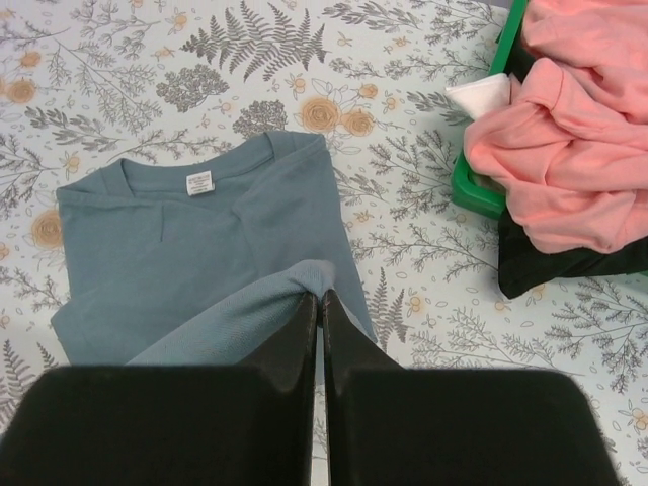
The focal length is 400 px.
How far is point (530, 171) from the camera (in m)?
0.291
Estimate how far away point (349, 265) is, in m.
0.366
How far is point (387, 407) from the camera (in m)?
0.032
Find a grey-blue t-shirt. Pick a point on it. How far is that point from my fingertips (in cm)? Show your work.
Where the fingertips would meet: at (320, 298), depth ≈ 14.9 cm
Grey-blue t-shirt: at (156, 253), depth ≈ 36.9 cm
Ahead = object depth - fingertip depth = 36.9 - 14.9 = 22.0 cm
Right of the fingertips ≈ -15.5 cm
Down from the fingertips ≈ -1.3 cm
Distance = √(ahead² + right² + down²) = √(22.0² + (-15.5)² + (-1.3)²) = 26.9 cm
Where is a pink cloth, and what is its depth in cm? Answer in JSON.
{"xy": [565, 149], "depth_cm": 28.9}
